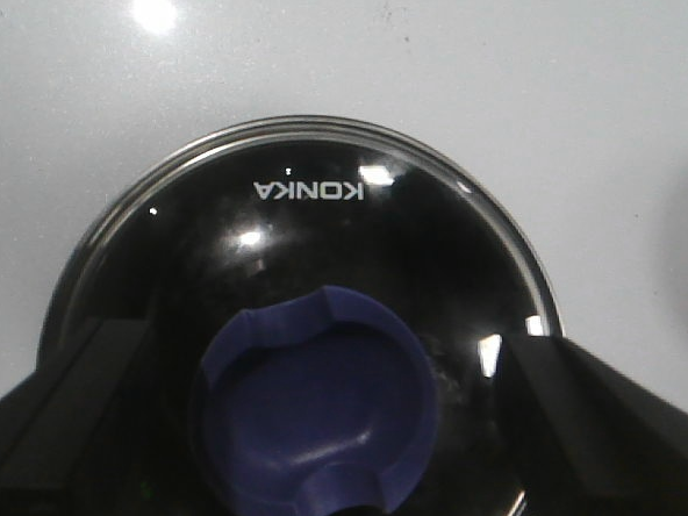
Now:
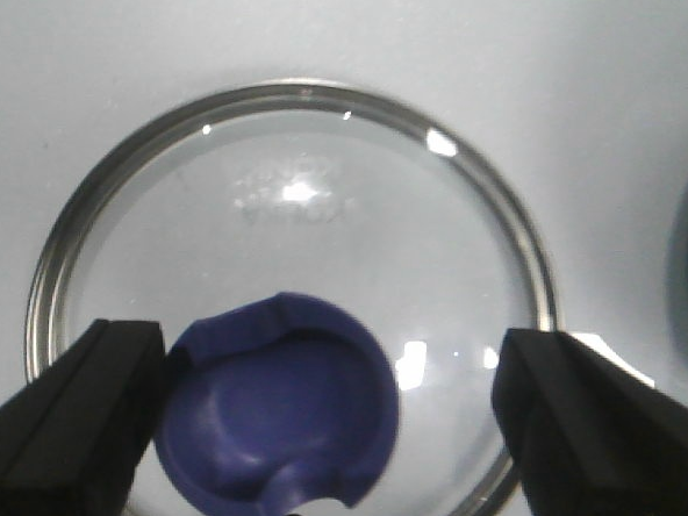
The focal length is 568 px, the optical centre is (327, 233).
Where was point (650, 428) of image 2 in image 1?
on the gripper
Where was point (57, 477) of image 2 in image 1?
on the gripper
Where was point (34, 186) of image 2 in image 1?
out of view
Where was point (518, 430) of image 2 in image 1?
on the gripper
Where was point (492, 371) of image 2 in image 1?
hidden
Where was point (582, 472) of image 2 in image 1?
on the gripper
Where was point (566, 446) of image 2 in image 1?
on the gripper
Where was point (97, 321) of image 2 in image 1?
on the gripper
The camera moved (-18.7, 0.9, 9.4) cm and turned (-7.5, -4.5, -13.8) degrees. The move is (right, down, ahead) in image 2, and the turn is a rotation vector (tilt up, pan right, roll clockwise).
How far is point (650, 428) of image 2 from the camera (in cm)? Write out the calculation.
In image 1: it moves with the camera, so can't triangulate
Estimated depth ~ 7.5 cm
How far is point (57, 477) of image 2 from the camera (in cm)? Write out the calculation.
In image 1: it moves with the camera, so can't triangulate
Estimated depth ~ 6.8 cm
